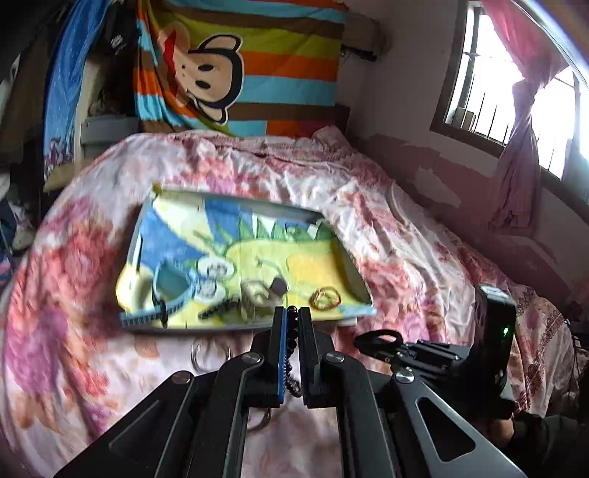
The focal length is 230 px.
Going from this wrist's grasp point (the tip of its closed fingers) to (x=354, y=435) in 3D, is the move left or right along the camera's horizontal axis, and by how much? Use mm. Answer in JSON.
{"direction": "right", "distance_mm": 16}

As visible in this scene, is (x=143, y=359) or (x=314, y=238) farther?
(x=314, y=238)

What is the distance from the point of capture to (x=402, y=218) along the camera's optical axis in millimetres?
840

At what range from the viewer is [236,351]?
23.9 cm

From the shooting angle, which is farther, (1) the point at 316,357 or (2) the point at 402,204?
(2) the point at 402,204

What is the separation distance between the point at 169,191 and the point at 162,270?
18.0 centimetres

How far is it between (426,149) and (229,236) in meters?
1.315

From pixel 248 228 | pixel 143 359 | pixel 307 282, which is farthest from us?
pixel 248 228

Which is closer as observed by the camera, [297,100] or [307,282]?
[307,282]

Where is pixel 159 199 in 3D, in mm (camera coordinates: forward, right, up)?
(336, -226, 99)

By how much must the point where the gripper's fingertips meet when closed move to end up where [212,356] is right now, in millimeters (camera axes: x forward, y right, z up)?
(97, -88, -79)

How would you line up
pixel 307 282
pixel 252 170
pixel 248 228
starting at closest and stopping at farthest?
pixel 307 282
pixel 248 228
pixel 252 170

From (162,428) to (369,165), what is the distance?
148.8 cm

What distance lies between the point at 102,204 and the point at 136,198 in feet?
0.231

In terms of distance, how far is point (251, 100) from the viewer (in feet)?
4.161

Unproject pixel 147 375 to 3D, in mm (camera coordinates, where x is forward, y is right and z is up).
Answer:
(174, -147, -123)

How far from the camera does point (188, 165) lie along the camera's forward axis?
1.583ft

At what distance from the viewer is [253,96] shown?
1258 mm

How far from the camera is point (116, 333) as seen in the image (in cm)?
18.8

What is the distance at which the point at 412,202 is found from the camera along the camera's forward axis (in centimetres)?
104.4

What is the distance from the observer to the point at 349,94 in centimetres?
153.6

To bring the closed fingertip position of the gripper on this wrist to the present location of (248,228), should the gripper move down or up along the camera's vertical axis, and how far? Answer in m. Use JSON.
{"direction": "up", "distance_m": 0.084}

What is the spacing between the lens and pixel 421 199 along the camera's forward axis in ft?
3.769

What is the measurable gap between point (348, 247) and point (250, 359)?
44.5 cm

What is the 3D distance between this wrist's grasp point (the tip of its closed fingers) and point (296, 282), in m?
0.227

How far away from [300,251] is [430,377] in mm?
309

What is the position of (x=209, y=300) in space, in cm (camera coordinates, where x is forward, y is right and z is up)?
(27.4, -10.4, -5.7)
